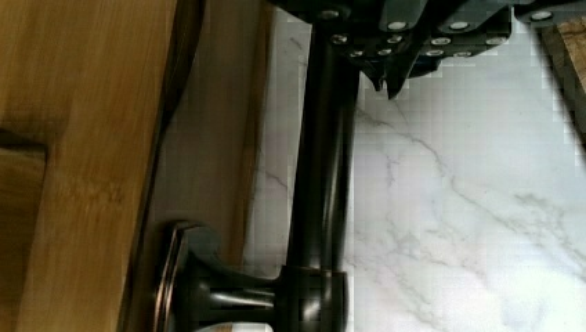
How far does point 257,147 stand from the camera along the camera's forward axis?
0.807 ft

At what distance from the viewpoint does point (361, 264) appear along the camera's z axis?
0.755ft

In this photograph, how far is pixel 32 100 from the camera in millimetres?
132

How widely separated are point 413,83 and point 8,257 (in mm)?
206

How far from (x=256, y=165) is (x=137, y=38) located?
0.123 m

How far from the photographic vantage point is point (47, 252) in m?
0.121

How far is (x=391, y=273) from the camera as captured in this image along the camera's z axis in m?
0.227

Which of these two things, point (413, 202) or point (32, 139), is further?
point (413, 202)

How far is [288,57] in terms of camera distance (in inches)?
10.10

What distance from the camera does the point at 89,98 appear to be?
13.0 centimetres

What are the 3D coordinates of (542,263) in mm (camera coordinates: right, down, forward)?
(125, 52, 219)

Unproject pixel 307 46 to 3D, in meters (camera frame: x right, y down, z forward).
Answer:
(0.005, -0.069, 0.256)

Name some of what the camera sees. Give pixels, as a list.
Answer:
- handle bar (321, 172)

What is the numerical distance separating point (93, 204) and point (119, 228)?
11 millimetres

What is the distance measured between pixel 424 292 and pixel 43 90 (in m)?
0.194

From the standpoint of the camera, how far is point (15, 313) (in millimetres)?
119

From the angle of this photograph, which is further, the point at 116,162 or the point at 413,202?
the point at 413,202
